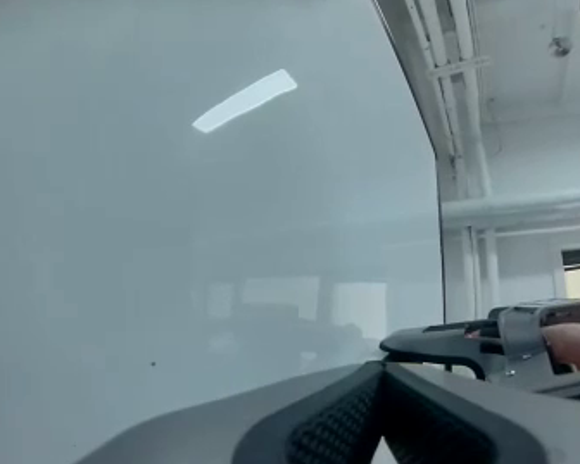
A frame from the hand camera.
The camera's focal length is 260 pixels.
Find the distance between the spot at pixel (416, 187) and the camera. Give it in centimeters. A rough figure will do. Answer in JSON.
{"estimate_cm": 45}
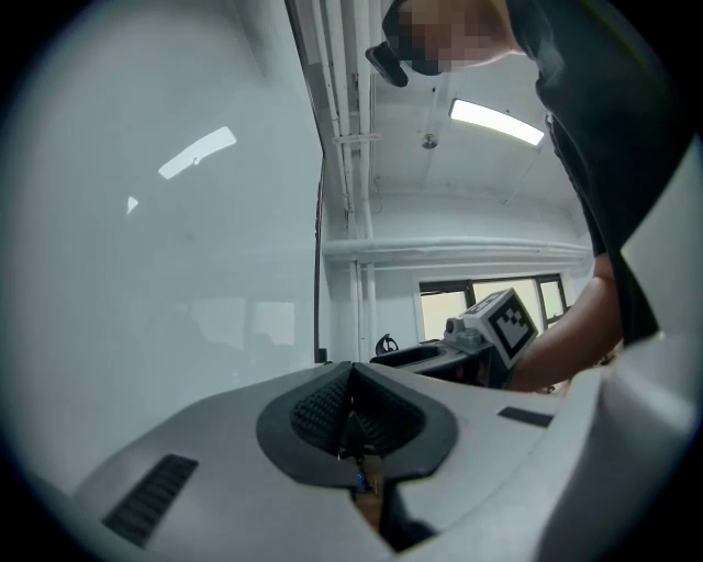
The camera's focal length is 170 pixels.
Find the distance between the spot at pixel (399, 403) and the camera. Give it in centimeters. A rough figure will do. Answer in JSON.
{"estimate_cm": 7}
